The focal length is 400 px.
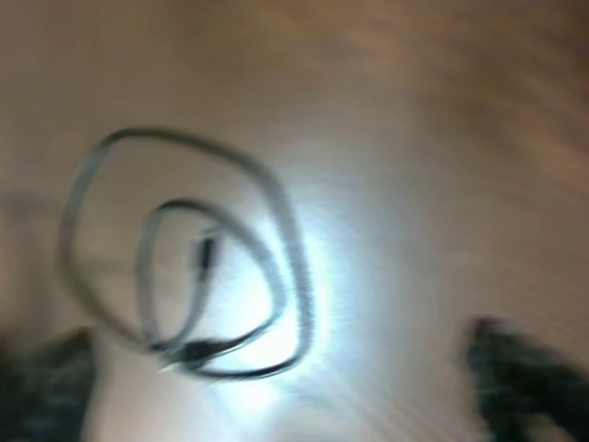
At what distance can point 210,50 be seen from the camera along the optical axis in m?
0.238

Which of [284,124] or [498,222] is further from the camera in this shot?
[284,124]

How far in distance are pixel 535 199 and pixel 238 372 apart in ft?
0.681

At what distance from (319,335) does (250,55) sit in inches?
6.84

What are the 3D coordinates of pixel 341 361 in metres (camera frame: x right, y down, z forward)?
(0.029, 0.087, 0.248)

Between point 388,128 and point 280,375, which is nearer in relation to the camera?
point 388,128

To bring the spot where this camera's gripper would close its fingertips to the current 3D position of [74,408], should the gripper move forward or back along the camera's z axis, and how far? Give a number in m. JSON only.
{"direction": "back", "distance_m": 0.018}

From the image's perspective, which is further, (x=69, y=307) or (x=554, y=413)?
(x=69, y=307)

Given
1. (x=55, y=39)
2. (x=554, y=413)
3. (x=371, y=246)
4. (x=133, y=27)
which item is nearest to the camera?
(x=554, y=413)

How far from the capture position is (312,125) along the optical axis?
227mm

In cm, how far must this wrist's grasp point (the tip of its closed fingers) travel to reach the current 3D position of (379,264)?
14.5

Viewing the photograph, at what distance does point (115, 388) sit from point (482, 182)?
30.7 cm

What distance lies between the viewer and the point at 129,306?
295mm

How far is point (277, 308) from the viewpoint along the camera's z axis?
25.5 cm

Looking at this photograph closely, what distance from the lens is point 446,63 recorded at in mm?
200

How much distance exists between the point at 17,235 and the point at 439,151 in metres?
0.332

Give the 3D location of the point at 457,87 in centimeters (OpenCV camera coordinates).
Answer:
(8.0, -6.6, 20.1)

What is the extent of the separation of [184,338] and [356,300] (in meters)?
0.130

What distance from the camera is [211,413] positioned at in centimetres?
28.8

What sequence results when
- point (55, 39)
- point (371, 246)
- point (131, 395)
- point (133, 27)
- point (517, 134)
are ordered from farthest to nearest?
1. point (131, 395)
2. point (55, 39)
3. point (133, 27)
4. point (371, 246)
5. point (517, 134)

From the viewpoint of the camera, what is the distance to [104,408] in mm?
324

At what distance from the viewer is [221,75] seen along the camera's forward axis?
9.39 inches

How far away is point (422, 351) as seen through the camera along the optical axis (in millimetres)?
231

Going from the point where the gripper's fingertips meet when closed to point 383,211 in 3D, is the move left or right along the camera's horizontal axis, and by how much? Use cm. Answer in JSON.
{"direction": "right", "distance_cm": 5.5}

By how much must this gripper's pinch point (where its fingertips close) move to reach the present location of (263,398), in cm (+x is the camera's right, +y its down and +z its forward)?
(-1.6, 8.7, 17.6)

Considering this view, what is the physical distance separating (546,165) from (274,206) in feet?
0.465

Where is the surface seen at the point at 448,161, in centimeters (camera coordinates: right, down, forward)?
(7.9, -3.1, 20.8)
